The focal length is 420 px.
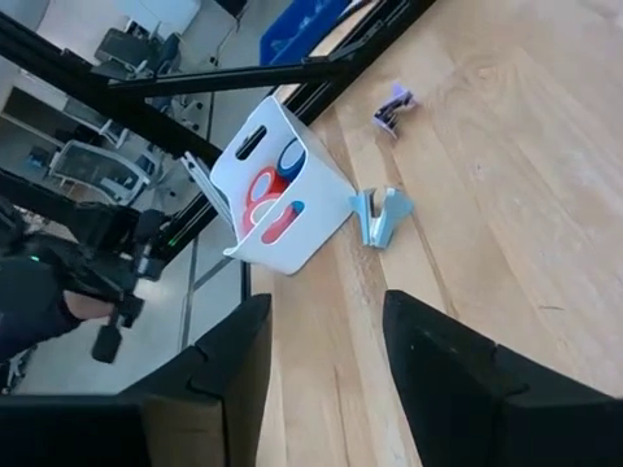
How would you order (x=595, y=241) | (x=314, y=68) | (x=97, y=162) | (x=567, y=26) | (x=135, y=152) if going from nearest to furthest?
(x=595, y=241)
(x=567, y=26)
(x=314, y=68)
(x=97, y=162)
(x=135, y=152)

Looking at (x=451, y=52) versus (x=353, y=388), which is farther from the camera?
(x=451, y=52)

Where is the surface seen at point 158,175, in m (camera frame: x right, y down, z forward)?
(-1.273, -0.480, 3.413)

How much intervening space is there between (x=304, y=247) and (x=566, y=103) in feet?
0.83

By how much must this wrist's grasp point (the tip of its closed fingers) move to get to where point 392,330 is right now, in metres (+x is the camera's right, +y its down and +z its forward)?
(0.015, 0.003, -0.011)

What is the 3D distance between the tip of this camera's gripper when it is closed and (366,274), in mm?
279

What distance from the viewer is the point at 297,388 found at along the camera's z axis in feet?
1.26

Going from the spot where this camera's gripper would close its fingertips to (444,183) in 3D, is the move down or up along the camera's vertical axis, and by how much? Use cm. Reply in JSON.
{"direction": "up", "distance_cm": 6.2}

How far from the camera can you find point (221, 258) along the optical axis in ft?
8.17

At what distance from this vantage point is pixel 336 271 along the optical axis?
1.360 ft

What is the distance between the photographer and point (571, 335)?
24.6 cm

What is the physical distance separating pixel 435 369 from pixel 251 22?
440.7cm

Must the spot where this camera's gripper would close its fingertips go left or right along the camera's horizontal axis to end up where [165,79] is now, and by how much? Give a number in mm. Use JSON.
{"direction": "left", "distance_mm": 187}

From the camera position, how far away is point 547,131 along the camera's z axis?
313 mm

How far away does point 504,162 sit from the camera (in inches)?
12.94

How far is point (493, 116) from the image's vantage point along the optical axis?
35.5 centimetres

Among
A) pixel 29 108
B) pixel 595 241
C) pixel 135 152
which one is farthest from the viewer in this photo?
pixel 29 108

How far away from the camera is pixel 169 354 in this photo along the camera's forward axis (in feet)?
7.96

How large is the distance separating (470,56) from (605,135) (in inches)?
6.69

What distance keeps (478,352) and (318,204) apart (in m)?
0.34

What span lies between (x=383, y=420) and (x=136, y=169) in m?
3.38

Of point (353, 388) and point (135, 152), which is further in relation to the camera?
point (135, 152)

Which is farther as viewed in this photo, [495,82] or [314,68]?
[314,68]

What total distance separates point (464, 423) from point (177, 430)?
1.92 inches

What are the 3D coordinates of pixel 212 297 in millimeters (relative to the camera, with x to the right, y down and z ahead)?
(-567, 365, 2348)

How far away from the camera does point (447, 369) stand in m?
0.07

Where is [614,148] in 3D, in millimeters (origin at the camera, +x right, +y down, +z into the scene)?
(190, -53, 274)
